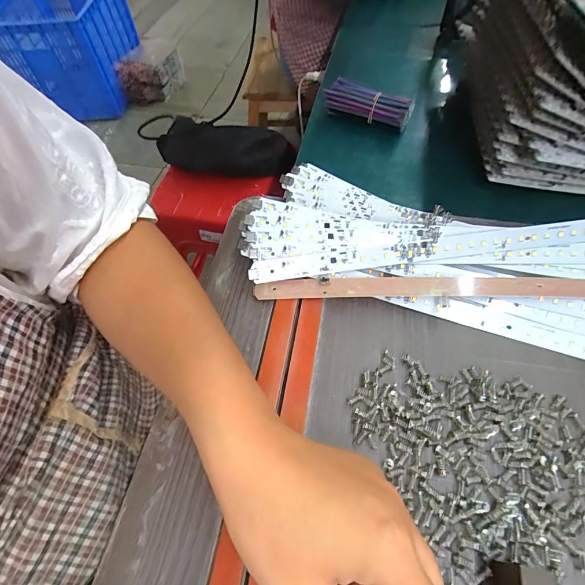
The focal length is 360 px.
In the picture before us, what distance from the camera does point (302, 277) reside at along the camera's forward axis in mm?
297

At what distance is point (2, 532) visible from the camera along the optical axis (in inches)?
9.08

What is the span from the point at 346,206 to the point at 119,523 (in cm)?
30.5

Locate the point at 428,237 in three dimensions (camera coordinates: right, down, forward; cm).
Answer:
(11.3, -4.6, 29.7)

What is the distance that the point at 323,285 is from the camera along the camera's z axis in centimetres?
29.5

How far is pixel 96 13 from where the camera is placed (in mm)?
1847

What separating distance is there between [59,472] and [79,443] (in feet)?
0.07

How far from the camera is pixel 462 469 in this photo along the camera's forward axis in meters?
0.23

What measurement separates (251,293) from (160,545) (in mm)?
183

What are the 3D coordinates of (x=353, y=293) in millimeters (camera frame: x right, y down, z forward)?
(50, 1, 292)

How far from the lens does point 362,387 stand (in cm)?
26.1

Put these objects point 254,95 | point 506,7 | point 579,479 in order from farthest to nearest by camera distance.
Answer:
point 254,95, point 506,7, point 579,479

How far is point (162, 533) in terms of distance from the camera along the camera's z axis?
0.22m

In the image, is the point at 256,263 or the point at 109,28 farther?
the point at 109,28

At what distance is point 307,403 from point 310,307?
0.250 feet

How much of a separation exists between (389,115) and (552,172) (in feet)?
0.61

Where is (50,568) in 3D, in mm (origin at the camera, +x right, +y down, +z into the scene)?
(-166, 190, 244)

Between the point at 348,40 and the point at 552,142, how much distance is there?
397mm

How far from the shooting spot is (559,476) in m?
0.23

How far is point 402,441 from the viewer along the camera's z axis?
24.0 centimetres

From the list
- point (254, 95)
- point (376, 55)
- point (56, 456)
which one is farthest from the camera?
point (254, 95)

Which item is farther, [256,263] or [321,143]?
[321,143]
